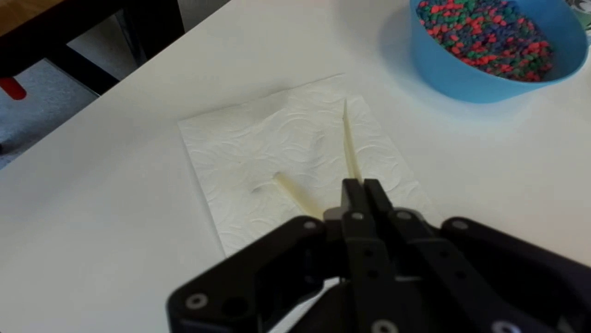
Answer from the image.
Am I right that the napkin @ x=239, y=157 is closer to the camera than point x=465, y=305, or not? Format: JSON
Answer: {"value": false}
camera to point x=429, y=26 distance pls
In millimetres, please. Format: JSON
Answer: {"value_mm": 350}
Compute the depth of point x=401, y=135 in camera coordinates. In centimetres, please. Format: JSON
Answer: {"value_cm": 32.9}
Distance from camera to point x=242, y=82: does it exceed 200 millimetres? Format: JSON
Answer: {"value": true}
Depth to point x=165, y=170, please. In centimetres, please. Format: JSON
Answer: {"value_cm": 28.8}
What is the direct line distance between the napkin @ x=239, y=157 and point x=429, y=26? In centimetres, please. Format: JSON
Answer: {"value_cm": 23.7}
